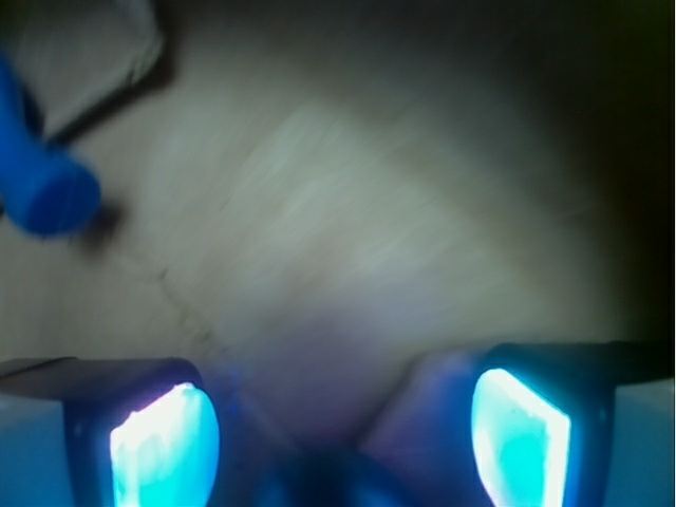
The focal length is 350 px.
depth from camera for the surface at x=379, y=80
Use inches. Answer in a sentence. The z-distance from the camera to the surface at x=379, y=80 is 3.2 in.
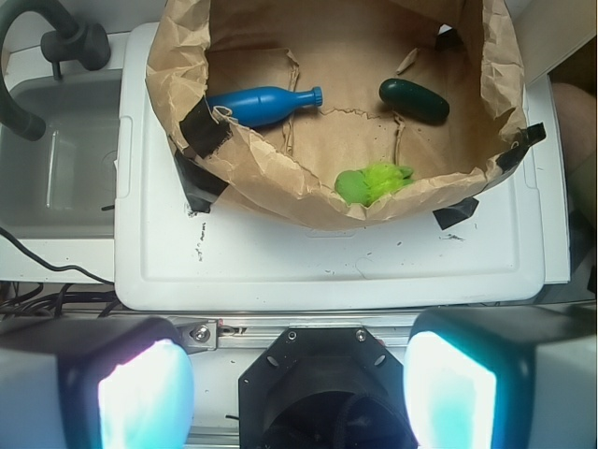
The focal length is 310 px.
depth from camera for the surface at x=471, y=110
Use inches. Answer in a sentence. The z-distance from the camera to the surface at x=471, y=110 is 11.1 in.
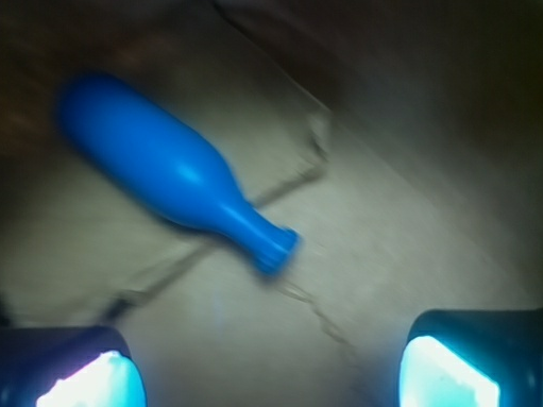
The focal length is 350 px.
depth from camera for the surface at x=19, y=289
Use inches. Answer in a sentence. The z-distance from the camera to the surface at x=19, y=289 is 5.4 in.
